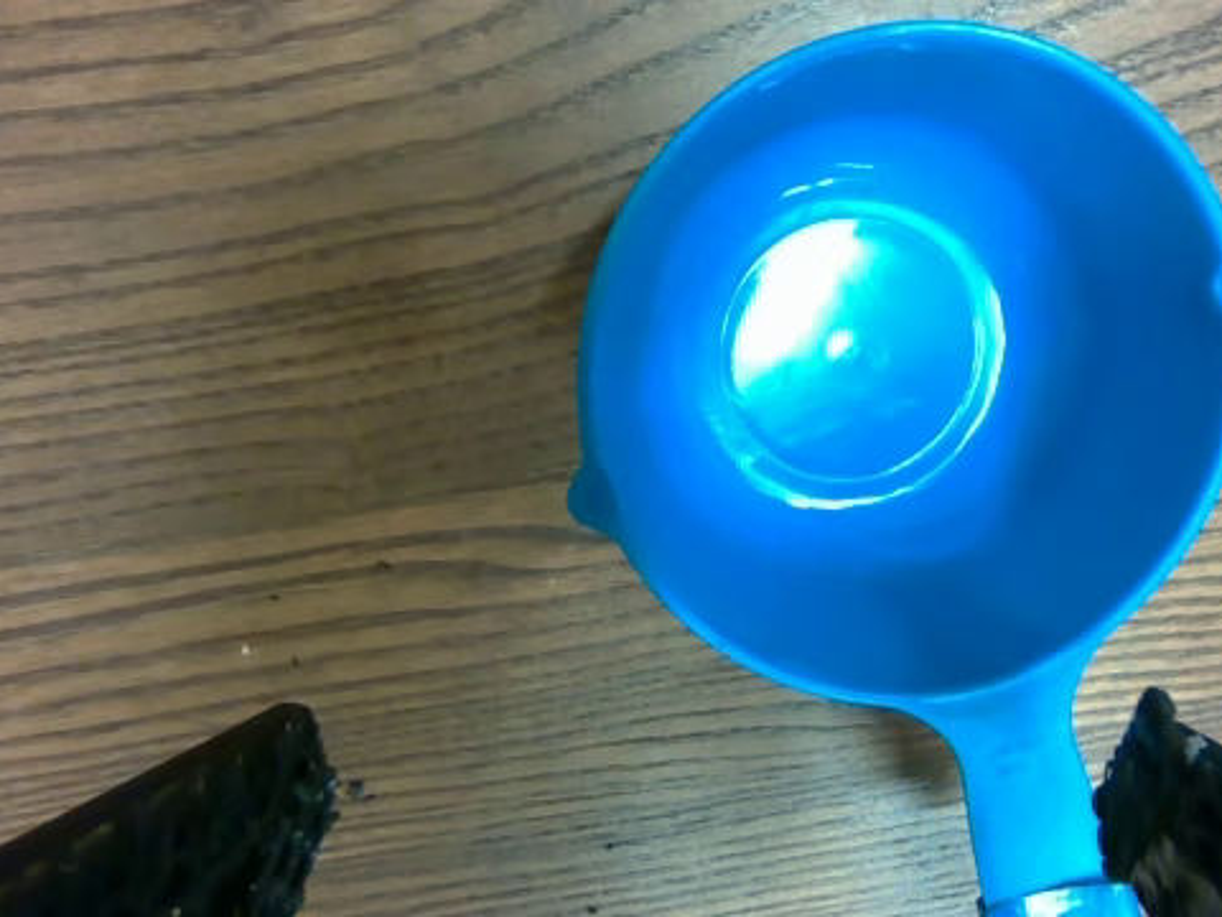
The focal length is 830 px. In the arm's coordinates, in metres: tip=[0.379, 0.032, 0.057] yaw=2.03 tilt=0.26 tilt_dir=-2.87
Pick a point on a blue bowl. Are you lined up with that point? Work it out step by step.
Blue bowl: at (930, 296)
Where the gripper would land: (721, 685)
Gap right in the image ≈ 0.037 m
Gap up in the image ≈ 0.052 m
Image right, in the arm's axes = (cos(yaw), sin(yaw)) = (cos(2.03), sin(2.03)) = (-0.443, 0.896)
Image up, in the arm's axes = (-sin(yaw), cos(yaw)) = (-0.896, -0.443)
Move = gap right × image right + gap up × image up = 0.037 × (-0.443, 0.896) + 0.052 × (-0.896, -0.443) = (-0.063, 0.010) m
Target = tip + move = (0.379, 0.032) + (-0.063, 0.010) = (0.316, 0.042) m
Length of the move = √((-0.063)² + 0.010²) = 0.064 m
Lined up (within 0.02 m)? 0.064 ≥ 0.02, so no
